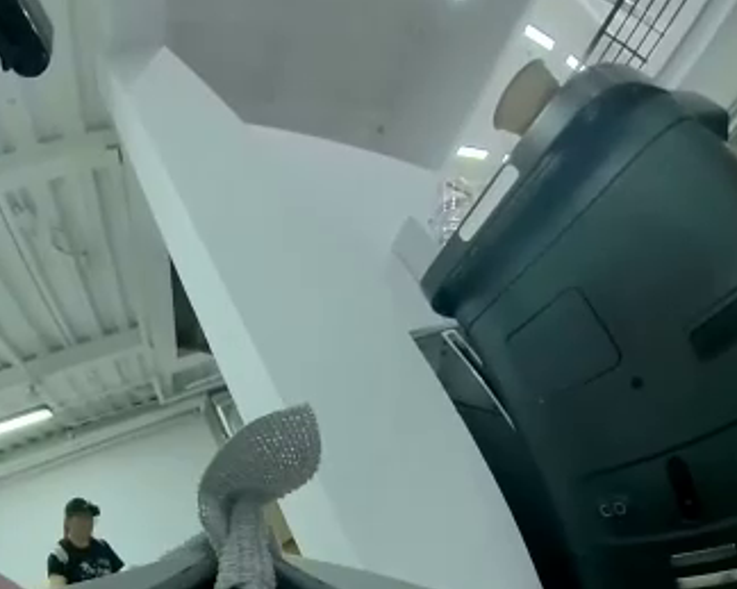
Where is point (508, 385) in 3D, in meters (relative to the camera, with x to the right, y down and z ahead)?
(0.243, 0.143, 0.595)

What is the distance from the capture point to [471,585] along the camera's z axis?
340mm

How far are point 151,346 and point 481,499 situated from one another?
268.5 centimetres

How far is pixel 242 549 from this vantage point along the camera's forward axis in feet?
0.247

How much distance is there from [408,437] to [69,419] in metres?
3.626

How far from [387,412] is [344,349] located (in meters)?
0.101

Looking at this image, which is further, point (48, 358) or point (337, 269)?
point (48, 358)

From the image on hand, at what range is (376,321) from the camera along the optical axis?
1.715 ft

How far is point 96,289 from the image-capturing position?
1.885 meters

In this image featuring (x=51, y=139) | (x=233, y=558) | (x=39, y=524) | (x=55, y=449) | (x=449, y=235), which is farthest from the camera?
(x=55, y=449)

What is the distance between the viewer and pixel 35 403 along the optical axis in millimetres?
1894

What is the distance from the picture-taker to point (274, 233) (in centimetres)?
55.5

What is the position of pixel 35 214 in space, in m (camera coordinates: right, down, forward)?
(-1.663, -0.557, 1.298)

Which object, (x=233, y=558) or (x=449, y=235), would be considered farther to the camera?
(x=449, y=235)

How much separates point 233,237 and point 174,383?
3048mm

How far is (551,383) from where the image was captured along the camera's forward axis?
52.7cm

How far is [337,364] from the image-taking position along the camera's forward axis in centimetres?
44.4

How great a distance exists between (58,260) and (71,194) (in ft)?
1.545

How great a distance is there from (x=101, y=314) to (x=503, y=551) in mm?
2709

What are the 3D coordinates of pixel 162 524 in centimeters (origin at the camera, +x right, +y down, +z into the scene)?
(-177.9, 207.5, 226.2)

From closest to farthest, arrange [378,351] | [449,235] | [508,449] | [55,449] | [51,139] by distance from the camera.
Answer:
1. [378,351]
2. [449,235]
3. [508,449]
4. [51,139]
5. [55,449]

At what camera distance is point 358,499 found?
34.4cm

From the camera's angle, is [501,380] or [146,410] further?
[146,410]
